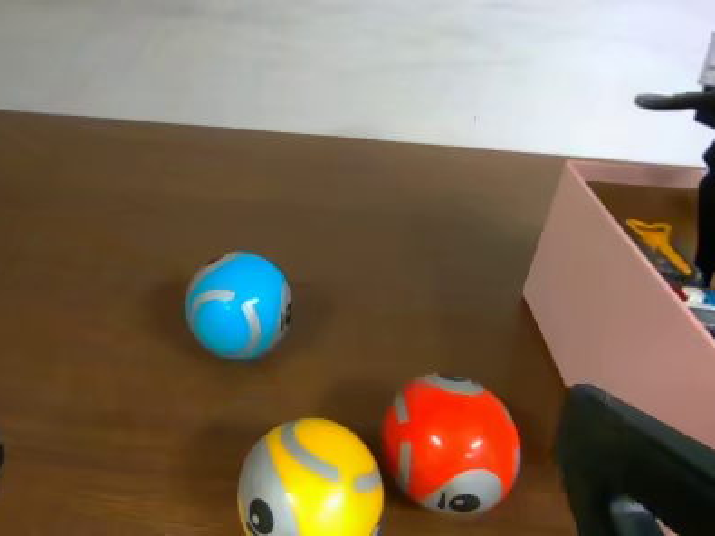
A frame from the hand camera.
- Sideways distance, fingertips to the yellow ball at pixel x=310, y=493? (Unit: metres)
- right by 0.011 metres
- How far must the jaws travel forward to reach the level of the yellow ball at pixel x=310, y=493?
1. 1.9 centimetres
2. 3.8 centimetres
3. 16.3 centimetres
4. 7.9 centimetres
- 4
